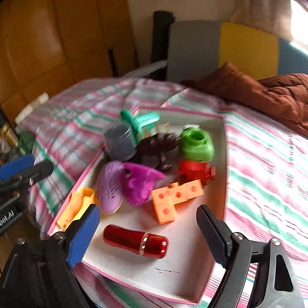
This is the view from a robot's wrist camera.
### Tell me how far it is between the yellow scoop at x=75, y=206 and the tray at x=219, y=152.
233 mm

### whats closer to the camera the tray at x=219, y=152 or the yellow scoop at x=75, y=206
the yellow scoop

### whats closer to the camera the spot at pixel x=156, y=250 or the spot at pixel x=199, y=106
the spot at pixel x=156, y=250

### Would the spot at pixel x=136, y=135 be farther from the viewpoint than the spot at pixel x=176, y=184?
yes

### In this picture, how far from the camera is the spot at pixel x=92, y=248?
138 mm

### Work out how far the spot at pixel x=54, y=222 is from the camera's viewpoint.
135 mm

